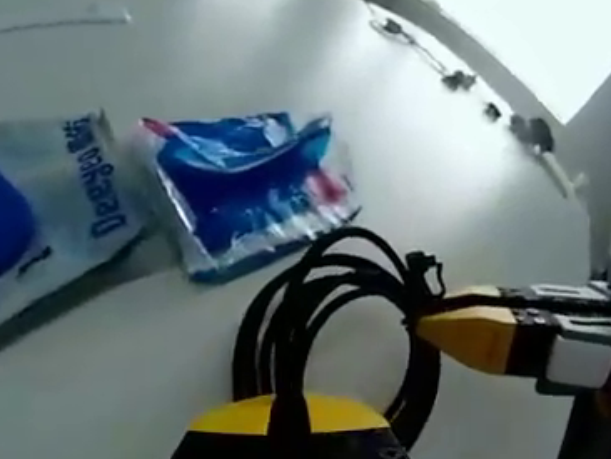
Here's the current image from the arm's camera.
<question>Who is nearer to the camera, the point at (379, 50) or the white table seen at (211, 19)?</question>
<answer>the white table seen at (211, 19)</answer>
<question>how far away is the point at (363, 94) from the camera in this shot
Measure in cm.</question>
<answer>41.8 centimetres</answer>
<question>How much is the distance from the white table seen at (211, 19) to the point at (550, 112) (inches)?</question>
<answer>77.9 inches</answer>
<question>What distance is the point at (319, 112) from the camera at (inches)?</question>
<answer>12.8 inches</answer>
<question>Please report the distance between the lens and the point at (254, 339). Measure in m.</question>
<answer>0.152 metres</answer>
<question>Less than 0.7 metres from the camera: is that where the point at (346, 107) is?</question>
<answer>yes</answer>
